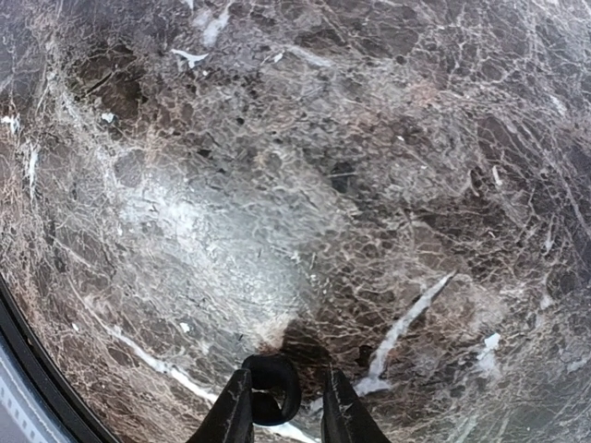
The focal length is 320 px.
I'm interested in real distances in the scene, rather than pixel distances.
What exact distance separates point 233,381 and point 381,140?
87 millimetres

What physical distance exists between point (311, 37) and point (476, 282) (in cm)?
10.1

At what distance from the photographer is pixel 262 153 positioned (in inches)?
4.12

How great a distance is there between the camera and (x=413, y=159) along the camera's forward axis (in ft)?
0.308

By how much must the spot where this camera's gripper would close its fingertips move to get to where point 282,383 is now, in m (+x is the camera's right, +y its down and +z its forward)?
(-0.002, 0.004, 0.007)

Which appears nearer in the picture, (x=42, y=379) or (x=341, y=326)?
(x=341, y=326)

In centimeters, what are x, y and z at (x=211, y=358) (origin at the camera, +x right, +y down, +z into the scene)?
(-2.9, 5.3, 11.3)

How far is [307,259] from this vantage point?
0.338ft

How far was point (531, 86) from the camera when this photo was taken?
0.268 feet

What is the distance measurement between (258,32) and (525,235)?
0.391ft

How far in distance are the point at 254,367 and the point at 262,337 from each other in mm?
12

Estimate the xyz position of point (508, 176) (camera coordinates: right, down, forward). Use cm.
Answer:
(7.3, -1.5, 8.6)

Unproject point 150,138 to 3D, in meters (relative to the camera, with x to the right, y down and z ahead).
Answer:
(-0.054, -0.033, 0.115)

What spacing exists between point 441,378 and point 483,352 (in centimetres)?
1.8

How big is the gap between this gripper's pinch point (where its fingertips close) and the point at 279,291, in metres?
0.031

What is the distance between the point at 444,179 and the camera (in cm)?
9.2

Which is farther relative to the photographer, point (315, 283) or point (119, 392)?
point (119, 392)

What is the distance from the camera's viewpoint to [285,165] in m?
0.103

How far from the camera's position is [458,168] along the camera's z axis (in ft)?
0.297

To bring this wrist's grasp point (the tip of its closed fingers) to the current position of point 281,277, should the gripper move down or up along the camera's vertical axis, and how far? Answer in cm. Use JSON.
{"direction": "up", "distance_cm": 3.3}

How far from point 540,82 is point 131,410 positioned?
0.227 metres

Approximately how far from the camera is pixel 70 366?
135 millimetres

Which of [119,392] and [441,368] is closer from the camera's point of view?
[441,368]

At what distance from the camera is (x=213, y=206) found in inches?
4.31

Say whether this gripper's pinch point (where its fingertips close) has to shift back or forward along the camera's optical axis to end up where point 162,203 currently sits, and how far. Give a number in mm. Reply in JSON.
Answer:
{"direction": "forward", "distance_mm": 21}
